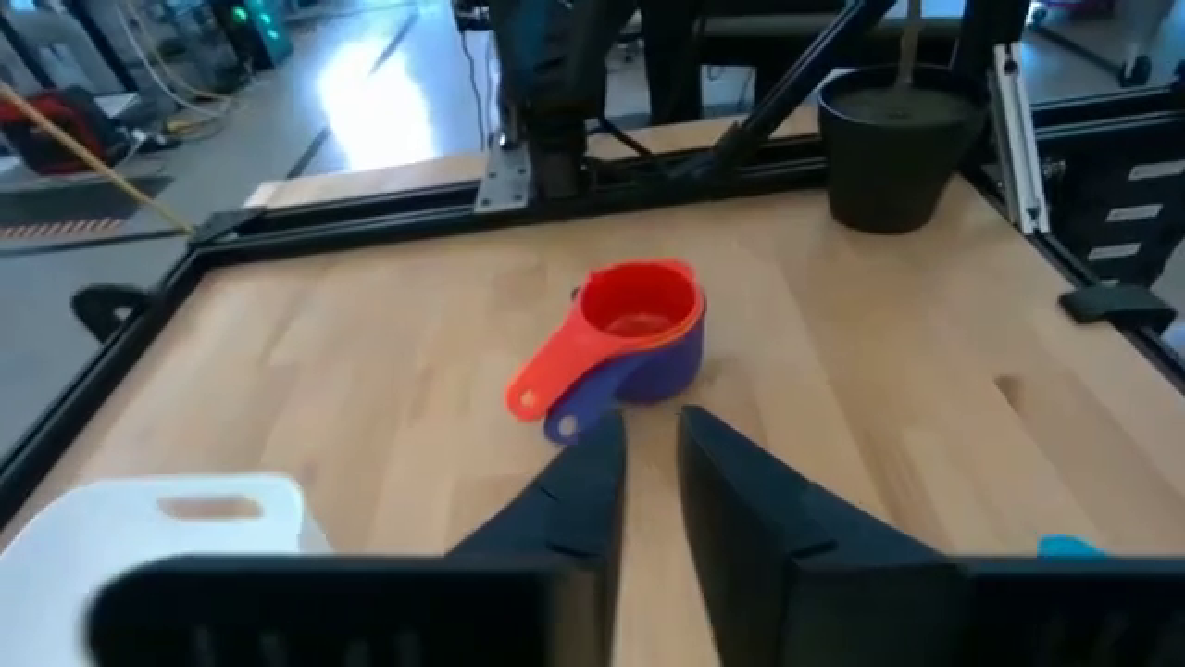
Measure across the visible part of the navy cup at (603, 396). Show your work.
Actual size ≈ 10.6 cm
Edge pixels: (544, 424), (701, 350)
Size in the image = √((701 - 544)² + (424 - 350)²) = 174 px
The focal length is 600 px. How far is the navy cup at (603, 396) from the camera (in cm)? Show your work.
Distance from the camera = focal length × actual size / size in the image = 600 × 10.6 / 174 = 36.6 cm
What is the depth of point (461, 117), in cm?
320.6
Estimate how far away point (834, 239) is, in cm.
48.7
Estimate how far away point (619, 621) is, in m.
0.285
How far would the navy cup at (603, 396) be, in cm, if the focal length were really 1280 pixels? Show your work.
Distance from the camera = focal length × actual size / size in the image = 1280 × 10.6 / 174 = 78.0 cm
